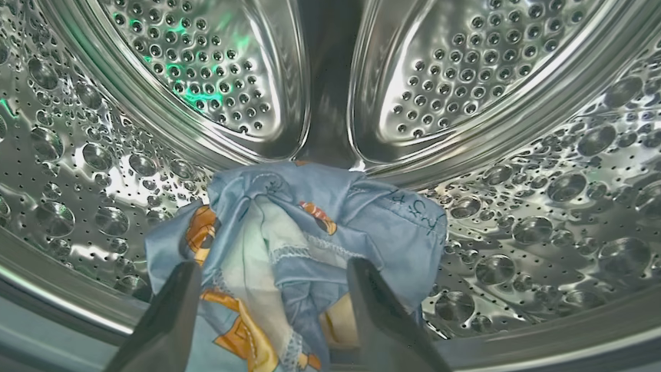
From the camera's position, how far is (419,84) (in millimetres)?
340

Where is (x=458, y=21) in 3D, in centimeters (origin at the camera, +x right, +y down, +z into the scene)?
(9.8, -12.8, 31.3)

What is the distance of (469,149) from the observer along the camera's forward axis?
1.116 ft

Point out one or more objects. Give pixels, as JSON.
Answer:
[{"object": "clothes", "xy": [381, 219]}, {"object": "washing machine", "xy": [542, 49]}]

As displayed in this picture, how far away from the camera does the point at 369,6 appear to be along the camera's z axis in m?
0.29

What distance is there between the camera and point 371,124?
360 millimetres

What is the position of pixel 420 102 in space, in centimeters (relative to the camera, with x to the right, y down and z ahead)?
(7.7, -7.3, 34.9)

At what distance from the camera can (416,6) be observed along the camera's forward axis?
30.0 centimetres

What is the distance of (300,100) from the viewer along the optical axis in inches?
13.78

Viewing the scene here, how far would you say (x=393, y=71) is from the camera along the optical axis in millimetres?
332

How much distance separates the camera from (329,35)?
12.03 inches
